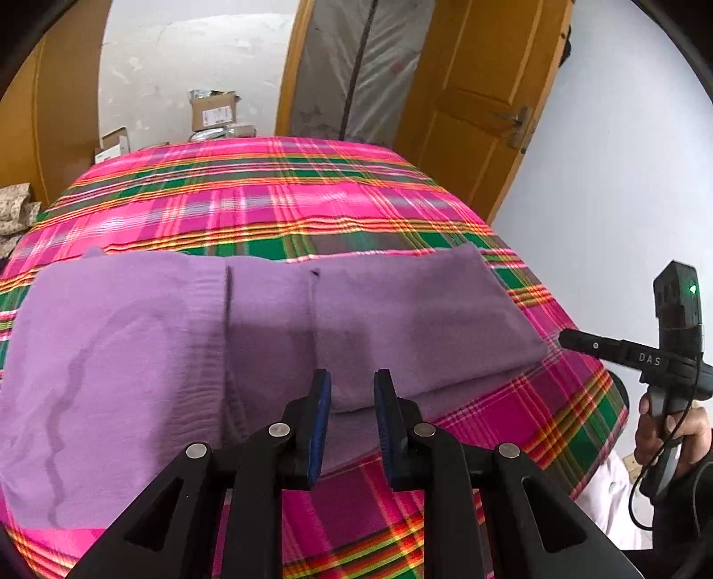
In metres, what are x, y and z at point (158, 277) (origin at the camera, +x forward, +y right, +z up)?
(0.147, -0.130, 0.019)

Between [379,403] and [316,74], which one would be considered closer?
[379,403]

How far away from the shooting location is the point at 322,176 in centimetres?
39.5

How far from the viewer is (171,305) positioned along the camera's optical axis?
0.455 feet

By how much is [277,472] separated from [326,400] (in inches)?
1.51

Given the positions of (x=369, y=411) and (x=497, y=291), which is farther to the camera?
(x=497, y=291)

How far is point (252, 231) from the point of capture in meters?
0.259

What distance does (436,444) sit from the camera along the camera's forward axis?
0.225 feet

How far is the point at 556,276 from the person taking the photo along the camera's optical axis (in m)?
0.799

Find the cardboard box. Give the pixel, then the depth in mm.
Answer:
[213, 112], 839 mm

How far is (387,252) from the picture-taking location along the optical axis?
0.277m

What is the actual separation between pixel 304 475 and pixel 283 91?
56.64 inches

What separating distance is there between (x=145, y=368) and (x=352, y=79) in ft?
5.884

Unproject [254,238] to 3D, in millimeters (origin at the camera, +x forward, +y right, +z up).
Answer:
(252, -99, 67)

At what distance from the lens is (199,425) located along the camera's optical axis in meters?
0.105

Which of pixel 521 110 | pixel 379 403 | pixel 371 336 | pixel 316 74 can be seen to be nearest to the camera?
pixel 379 403

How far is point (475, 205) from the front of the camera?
1.048 meters

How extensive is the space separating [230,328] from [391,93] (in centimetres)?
186.6
